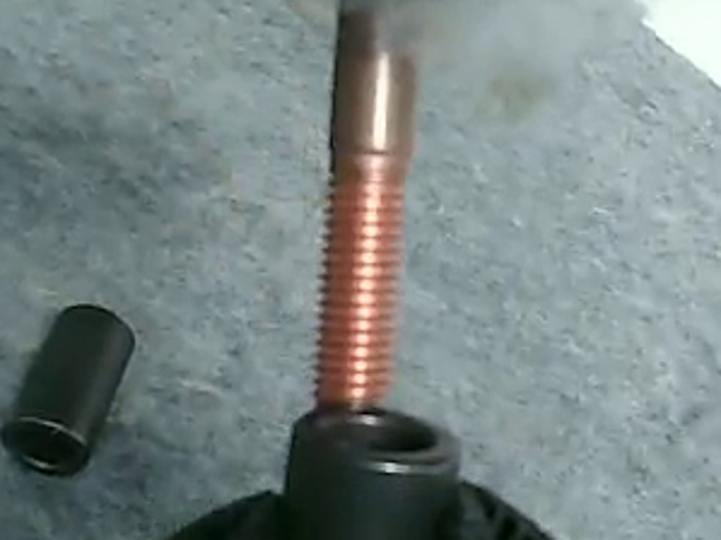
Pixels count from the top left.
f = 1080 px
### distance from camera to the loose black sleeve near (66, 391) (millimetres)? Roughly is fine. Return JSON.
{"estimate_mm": 215}

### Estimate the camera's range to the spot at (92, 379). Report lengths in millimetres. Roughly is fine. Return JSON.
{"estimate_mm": 221}

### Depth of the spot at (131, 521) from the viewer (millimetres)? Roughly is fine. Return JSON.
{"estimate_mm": 215}

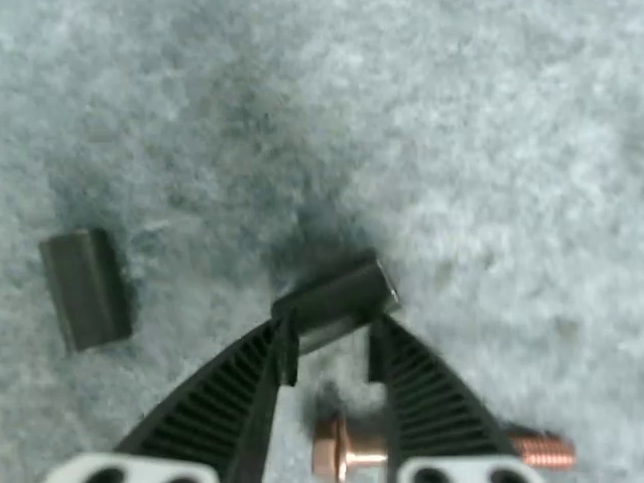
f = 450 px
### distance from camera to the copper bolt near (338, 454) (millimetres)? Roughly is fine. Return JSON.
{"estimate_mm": 122}

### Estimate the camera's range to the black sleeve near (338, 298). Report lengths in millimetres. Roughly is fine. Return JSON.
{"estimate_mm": 123}

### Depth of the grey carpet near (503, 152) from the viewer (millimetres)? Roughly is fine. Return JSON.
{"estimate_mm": 125}

